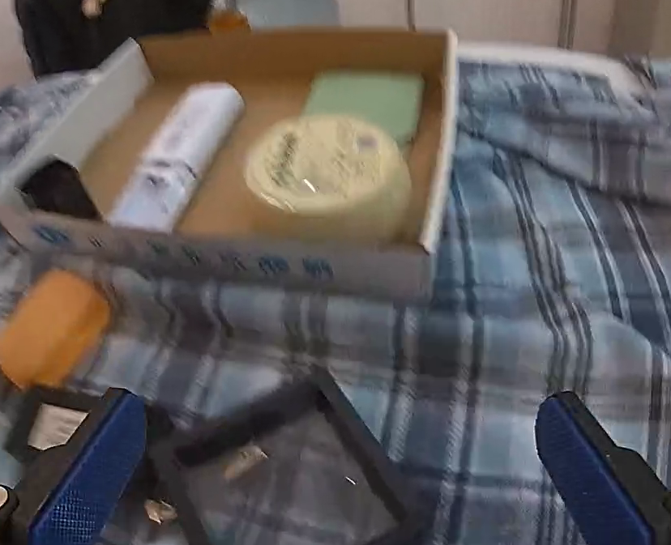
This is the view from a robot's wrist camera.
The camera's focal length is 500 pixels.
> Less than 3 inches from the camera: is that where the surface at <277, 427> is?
No.
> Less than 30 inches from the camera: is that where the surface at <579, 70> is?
Yes.
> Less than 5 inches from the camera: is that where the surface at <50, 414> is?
No.
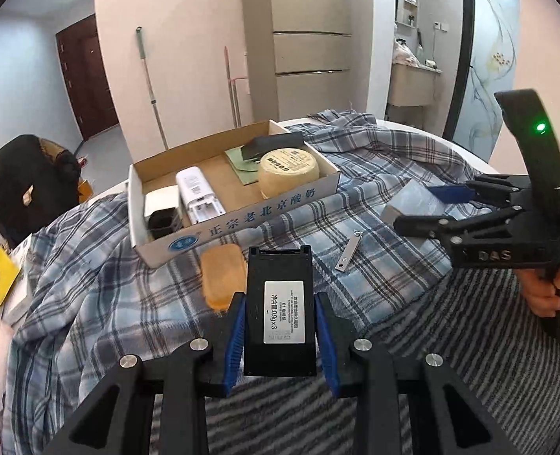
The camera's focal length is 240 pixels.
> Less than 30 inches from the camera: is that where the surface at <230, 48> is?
No.
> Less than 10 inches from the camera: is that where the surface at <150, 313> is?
Yes.
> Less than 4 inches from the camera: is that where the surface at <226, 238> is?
No.
